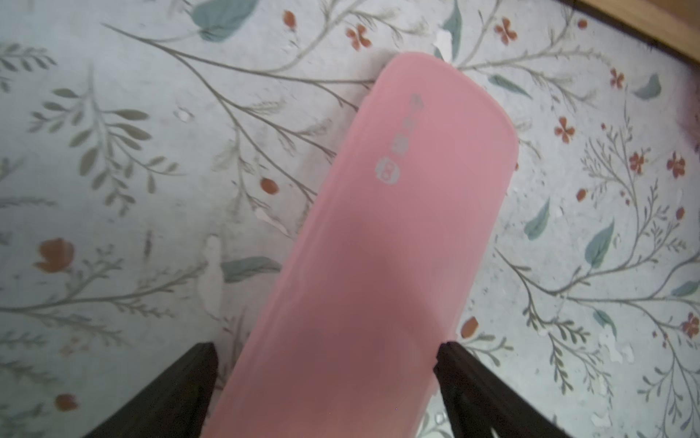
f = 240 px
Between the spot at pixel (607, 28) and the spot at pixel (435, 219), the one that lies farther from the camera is the spot at pixel (607, 28).
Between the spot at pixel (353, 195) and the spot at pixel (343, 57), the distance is 6.0 centimetres.
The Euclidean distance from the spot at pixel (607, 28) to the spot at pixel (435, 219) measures 16.1 centimetres.
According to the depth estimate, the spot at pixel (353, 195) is 10.7 centimetres from the camera.
